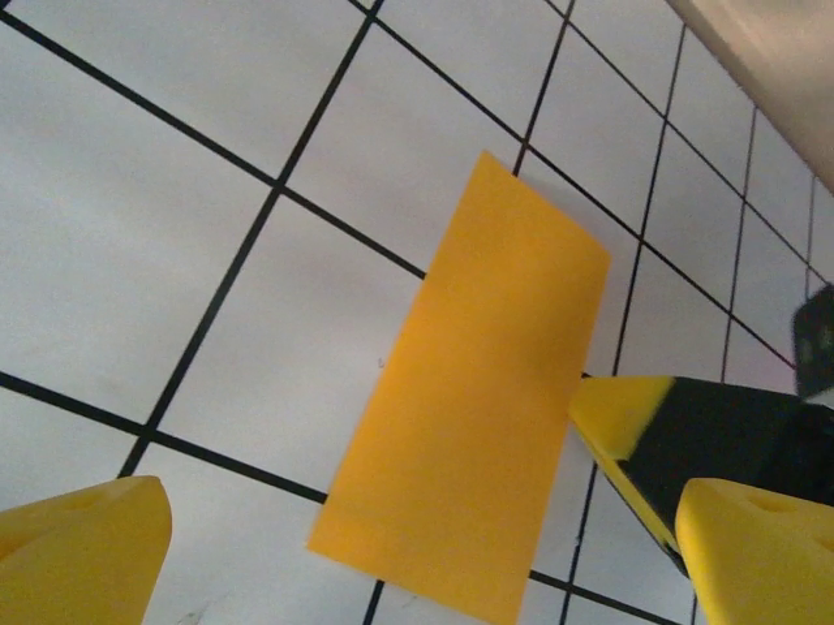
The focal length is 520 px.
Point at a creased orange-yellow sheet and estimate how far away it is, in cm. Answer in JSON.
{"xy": [435, 504], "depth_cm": 21.3}
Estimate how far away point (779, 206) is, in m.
0.42
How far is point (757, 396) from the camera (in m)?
0.16
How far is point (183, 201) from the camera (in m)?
0.18
